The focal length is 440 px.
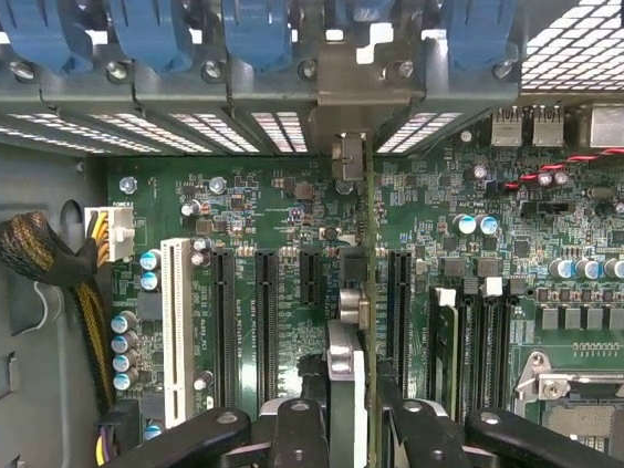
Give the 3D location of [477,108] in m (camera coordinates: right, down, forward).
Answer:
(0.039, -0.029, 0.101)

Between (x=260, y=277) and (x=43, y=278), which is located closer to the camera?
(x=43, y=278)

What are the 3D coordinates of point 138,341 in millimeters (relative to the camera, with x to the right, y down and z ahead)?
(-82, 51, 208)

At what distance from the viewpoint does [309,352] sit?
0.207 m

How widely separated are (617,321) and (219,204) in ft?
0.628

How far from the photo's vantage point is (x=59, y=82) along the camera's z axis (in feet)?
0.305

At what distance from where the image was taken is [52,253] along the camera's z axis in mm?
141

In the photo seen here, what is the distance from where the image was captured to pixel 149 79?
93 millimetres

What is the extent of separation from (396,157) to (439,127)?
0.244 ft

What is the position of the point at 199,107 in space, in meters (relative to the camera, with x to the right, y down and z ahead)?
(-0.026, -0.029, 0.101)

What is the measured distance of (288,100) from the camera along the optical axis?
95 mm

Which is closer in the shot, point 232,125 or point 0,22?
point 0,22

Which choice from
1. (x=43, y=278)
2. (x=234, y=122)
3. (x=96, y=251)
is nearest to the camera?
(x=234, y=122)

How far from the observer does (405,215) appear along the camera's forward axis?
0.202 metres

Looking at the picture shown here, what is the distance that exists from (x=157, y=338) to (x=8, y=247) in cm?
8.7

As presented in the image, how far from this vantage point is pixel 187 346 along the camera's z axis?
20.1 cm

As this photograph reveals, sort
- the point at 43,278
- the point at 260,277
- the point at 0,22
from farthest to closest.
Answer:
the point at 260,277 > the point at 43,278 > the point at 0,22

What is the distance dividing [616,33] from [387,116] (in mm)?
61

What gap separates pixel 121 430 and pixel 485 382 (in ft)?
0.551

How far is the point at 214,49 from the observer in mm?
91

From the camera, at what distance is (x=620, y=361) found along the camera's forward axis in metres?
0.202

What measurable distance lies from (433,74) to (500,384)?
167mm

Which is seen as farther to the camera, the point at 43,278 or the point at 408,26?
the point at 43,278
